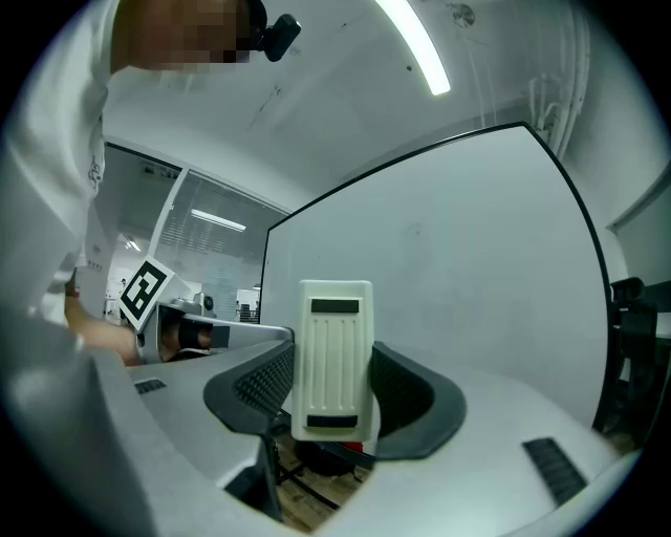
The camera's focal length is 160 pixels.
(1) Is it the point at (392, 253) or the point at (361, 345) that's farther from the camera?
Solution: the point at (392, 253)
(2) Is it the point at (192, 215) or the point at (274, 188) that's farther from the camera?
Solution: the point at (274, 188)
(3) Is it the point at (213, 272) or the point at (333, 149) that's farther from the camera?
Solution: the point at (333, 149)
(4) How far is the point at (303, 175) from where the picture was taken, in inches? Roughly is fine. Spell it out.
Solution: eighty-two inches
